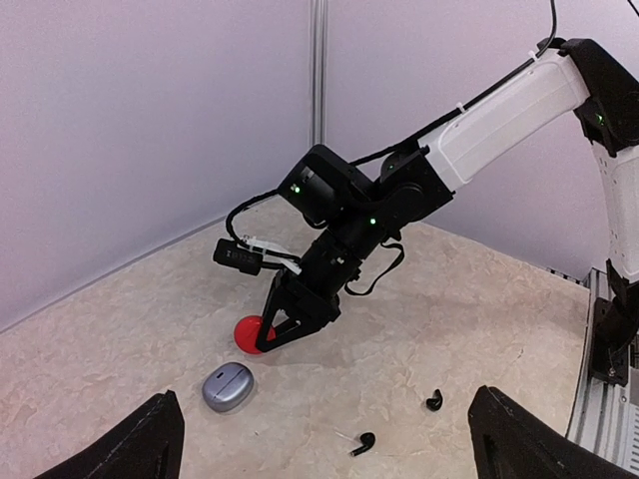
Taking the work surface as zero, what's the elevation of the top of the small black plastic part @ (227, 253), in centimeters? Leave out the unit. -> 14.8
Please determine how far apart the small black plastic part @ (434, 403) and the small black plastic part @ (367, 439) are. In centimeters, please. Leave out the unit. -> 8.9
